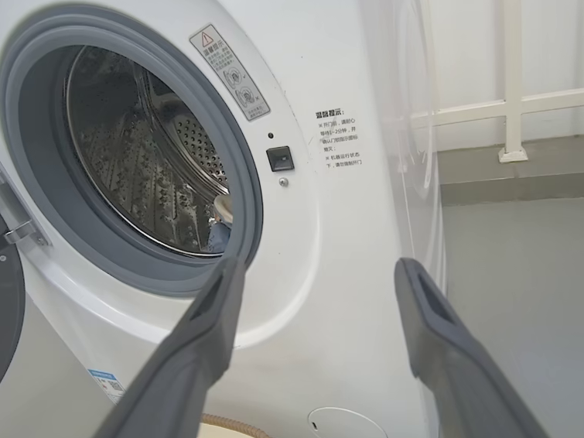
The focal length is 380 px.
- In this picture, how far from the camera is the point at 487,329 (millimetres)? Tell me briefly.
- The point at 487,329 has a depth from the camera of 663 mm.
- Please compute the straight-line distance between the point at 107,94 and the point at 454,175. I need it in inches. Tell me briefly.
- The Euclidean distance from the point at 107,94 to the point at 454,175 measures 33.6 in.
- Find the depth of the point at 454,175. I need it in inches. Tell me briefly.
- The point at 454,175 lies at roughly 40.2 in from the camera.
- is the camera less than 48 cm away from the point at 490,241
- no
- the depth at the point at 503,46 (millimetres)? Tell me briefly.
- Seen from the camera, the point at 503,46 lies at a depth of 888 mm.
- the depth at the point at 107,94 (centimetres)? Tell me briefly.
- From the viewpoint of this photo, the point at 107,94 is 66.1 cm away.
